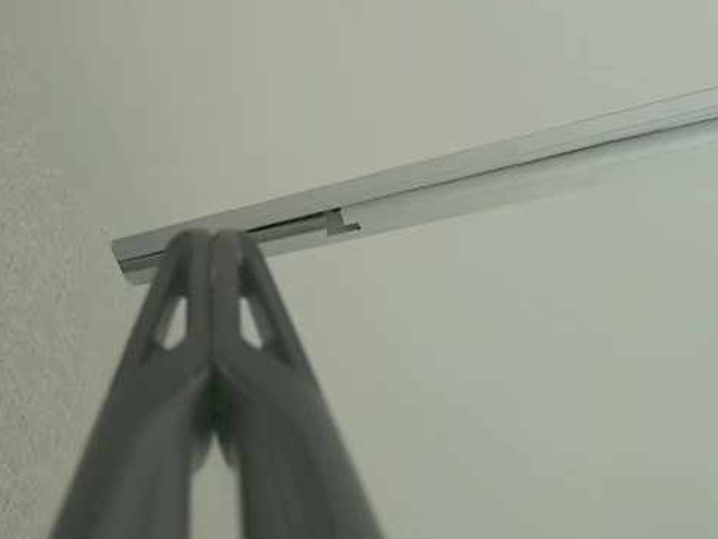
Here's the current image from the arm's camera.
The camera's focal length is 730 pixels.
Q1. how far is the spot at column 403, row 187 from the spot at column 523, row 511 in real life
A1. 46.7 centimetres

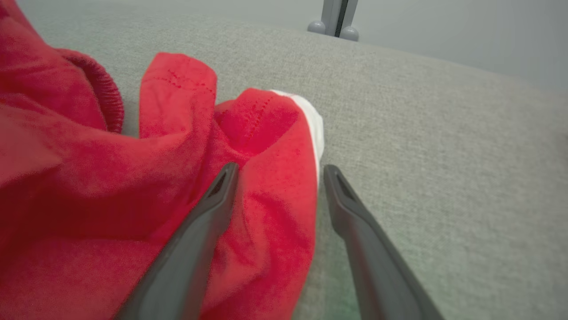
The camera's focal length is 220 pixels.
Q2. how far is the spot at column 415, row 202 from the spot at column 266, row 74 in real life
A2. 12.4 centimetres

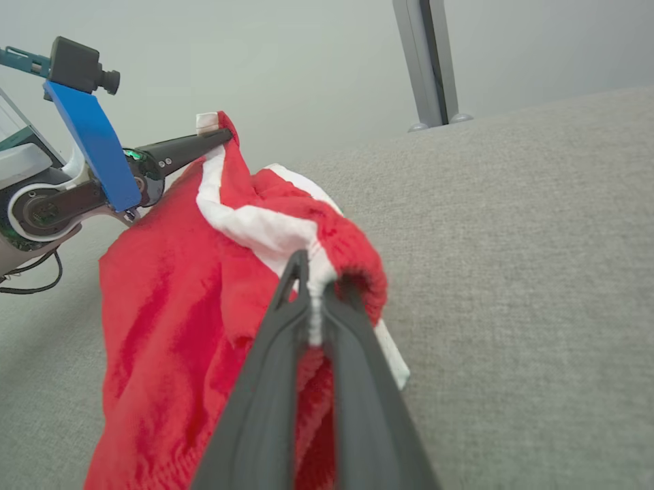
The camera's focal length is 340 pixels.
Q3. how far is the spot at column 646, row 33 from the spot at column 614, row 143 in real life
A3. 39.3 centimetres

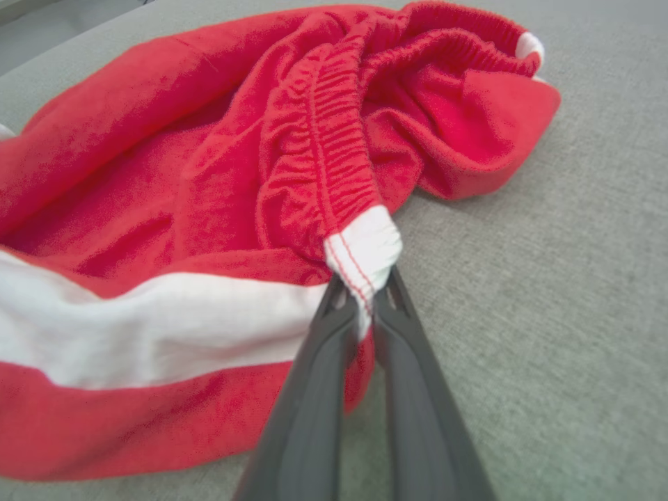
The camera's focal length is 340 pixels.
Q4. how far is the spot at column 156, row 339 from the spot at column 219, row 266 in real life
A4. 2.4 centimetres

